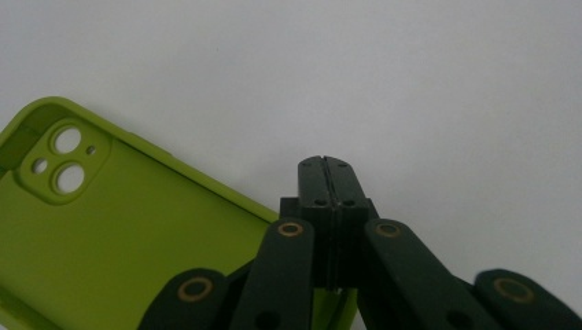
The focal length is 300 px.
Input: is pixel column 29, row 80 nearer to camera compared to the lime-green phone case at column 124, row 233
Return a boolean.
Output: False
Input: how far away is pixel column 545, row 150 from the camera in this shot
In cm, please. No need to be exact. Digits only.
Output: 12
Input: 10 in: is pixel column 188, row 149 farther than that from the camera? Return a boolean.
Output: False
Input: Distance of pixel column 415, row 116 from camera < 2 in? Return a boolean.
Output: False
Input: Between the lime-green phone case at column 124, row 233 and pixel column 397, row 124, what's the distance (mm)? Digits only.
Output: 119
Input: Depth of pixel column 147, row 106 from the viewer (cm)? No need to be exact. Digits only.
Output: 14
